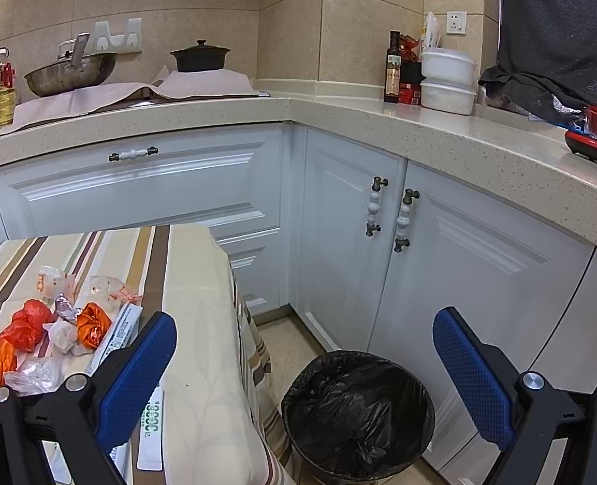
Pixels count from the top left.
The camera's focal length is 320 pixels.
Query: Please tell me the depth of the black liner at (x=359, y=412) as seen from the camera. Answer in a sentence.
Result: The black liner at (x=359, y=412) appears at a camera distance of 569 mm.
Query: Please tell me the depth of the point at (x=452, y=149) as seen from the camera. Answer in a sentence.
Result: The point at (x=452, y=149) appears at a camera distance of 389 mm.
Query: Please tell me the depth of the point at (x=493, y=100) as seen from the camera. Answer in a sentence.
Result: The point at (x=493, y=100) appears at a camera distance of 781 mm.
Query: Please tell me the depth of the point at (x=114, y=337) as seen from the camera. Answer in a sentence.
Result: The point at (x=114, y=337) appears at a camera distance of 301 mm.
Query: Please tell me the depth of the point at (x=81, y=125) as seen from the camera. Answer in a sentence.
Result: The point at (x=81, y=125) appears at a camera distance of 533 mm.
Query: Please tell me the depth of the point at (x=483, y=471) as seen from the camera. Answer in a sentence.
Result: The point at (x=483, y=471) appears at a camera distance of 437 mm.
